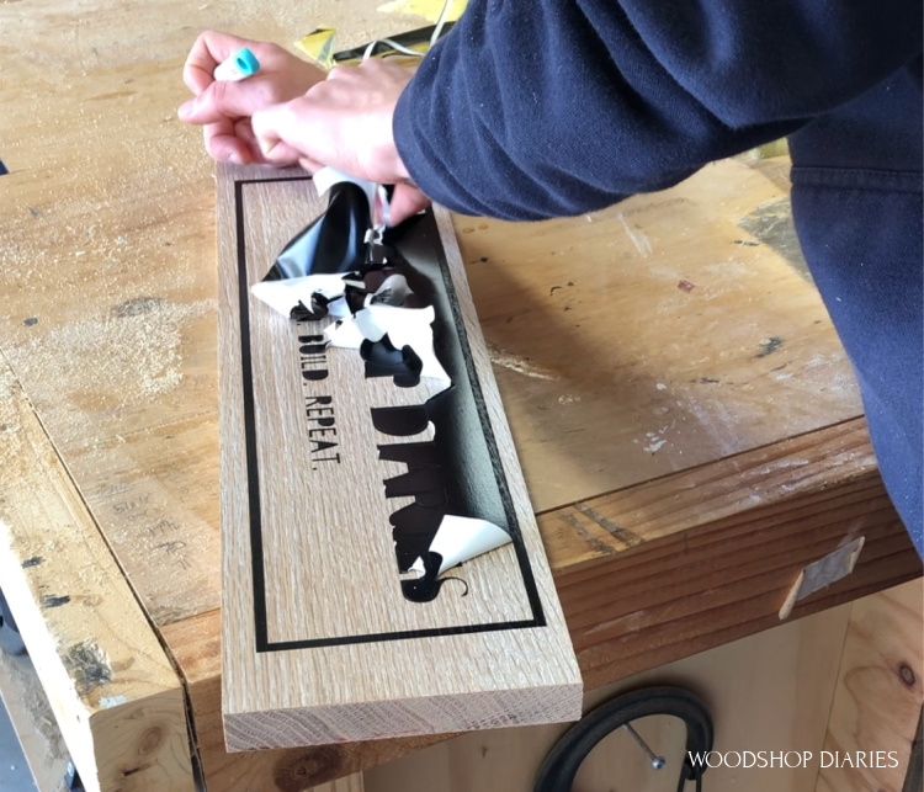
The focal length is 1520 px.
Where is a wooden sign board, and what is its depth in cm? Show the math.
Position in the image: (341, 510)
Edge pixels: (272, 175), (425, 732)
Span in the image = sqrt((425 - 272)^2 + (732 - 175)^2) = 578 px
Physical span: about 28.0 cm
Distance from the camera = focal length * physical span / span in the image = 1520 * 28.0 / 578 = 73.6 cm
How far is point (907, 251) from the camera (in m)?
0.714
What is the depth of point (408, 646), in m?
0.695
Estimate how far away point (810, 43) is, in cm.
63.5
